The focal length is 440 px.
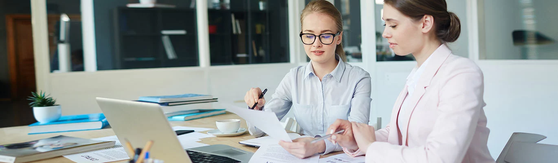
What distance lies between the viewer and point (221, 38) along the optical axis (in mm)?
4641

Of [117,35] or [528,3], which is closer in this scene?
[528,3]

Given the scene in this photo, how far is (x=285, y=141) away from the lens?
1.24 metres

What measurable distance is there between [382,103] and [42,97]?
2.66 metres

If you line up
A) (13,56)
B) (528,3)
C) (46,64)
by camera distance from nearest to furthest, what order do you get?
(528,3) → (46,64) → (13,56)

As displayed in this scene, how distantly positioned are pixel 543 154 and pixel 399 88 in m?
2.40

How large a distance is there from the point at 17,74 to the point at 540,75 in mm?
9858

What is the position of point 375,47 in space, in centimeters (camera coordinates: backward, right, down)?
(-379, 83, -29)

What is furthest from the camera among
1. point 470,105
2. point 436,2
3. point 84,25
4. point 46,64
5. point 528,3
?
point 84,25

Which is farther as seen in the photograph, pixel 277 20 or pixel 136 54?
pixel 136 54

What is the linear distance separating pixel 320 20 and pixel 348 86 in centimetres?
30

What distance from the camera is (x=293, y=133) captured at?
1.62m

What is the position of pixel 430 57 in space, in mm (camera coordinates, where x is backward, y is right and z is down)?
(-1182, 407, -64)

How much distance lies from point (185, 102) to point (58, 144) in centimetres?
82

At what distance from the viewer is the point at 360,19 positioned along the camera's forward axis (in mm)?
3885

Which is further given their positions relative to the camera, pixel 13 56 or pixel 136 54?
pixel 13 56

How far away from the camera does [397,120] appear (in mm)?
1300

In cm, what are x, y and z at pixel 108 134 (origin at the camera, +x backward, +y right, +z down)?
(-178, -69, 21)

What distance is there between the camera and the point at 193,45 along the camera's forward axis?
19.8ft

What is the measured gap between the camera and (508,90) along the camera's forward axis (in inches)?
116

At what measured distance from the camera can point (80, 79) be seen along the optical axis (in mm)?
3465

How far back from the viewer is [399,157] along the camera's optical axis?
1049 millimetres

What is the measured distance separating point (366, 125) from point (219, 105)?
7.08 feet
